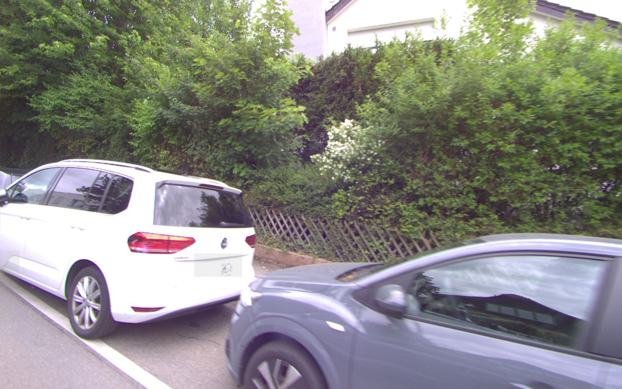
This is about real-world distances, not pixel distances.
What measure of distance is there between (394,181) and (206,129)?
4.55 meters

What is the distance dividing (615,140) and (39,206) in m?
6.70

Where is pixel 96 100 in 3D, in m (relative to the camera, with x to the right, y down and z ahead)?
(-7.07, -3.21, 10.45)

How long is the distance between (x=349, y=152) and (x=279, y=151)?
253 cm

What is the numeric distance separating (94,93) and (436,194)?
37.2 ft

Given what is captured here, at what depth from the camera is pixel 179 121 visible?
7.86 metres

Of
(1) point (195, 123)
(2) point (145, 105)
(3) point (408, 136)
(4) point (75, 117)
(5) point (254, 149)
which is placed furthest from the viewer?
(4) point (75, 117)

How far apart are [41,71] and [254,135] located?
9337 millimetres

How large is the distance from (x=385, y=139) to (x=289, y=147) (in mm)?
2401

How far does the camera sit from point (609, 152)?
3.84m

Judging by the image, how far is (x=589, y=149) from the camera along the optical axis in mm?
3972

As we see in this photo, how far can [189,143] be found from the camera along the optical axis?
8496 mm

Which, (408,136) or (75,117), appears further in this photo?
(75,117)

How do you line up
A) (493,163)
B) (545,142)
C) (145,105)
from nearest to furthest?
(545,142)
(493,163)
(145,105)

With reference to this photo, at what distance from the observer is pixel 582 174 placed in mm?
4072

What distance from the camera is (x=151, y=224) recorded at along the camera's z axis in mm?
2845

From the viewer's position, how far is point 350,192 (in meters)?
5.90

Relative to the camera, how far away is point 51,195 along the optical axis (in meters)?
3.53

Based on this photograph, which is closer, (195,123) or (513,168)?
(513,168)

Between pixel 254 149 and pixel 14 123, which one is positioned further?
pixel 14 123

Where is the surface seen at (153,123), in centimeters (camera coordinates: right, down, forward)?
(-419, -201, 839)

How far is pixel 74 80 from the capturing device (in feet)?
33.5

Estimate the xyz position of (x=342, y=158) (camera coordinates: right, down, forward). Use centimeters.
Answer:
(56, -80, 583)
